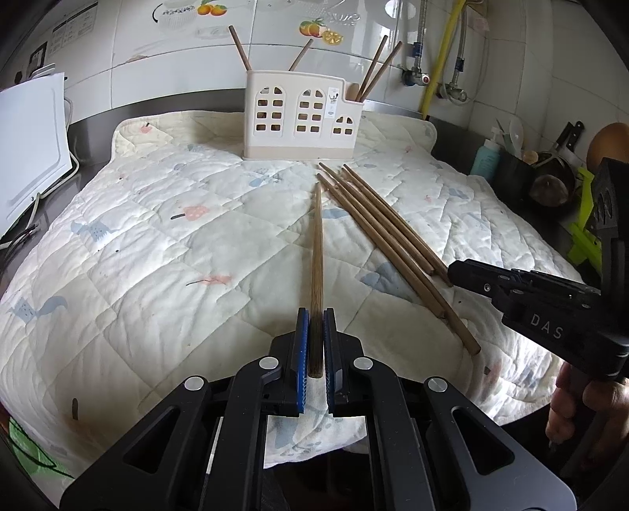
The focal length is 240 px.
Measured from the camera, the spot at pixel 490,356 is 0.12 m away.
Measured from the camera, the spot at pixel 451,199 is 0.32 m away.
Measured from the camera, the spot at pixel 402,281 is 0.17 m away.
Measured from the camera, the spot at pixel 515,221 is 0.32 m away.
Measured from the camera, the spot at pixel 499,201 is 0.39 m away.
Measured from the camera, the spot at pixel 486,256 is 0.22 m away.
